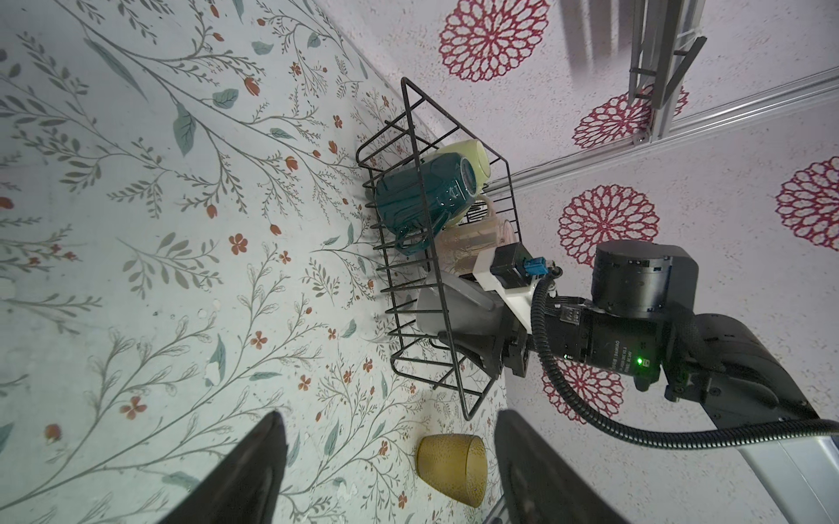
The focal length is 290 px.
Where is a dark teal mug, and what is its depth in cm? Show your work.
Pixel: (447, 173)
Endpoints: (382, 223), (475, 176)
Apparent span = √((475 - 382)² + (223 - 176)²) = 104 px
Actual span ≈ 12.5 cm
Depth = focal length · actual span / apparent span = 290 · 12.5 / 104 = 34.9 cm
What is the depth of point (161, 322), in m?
0.20
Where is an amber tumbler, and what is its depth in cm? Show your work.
Pixel: (450, 455)
Endpoints: (417, 470), (487, 470)
Apparent span = 487 - 417 = 70 px
Actual span ≈ 9.5 cm
Depth = focal length · actual span / apparent span = 290 · 9.5 / 70 = 39.4 cm
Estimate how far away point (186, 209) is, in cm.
22.5
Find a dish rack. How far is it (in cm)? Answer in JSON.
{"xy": [417, 339], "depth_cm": 41.9}
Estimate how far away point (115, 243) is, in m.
0.19
